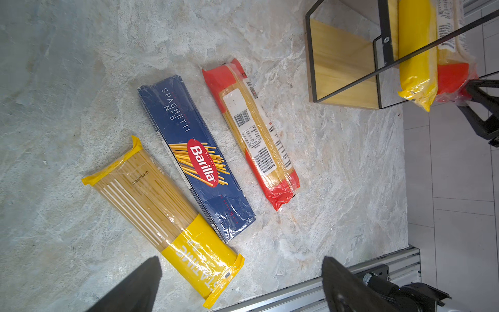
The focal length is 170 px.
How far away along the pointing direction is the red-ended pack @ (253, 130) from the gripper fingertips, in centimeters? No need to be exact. approximately 28 centimeters
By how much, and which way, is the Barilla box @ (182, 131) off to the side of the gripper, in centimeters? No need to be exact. left: 10 centimeters
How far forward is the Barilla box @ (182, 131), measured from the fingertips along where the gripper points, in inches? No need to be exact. approximately 8 inches
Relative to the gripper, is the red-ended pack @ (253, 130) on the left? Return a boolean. false
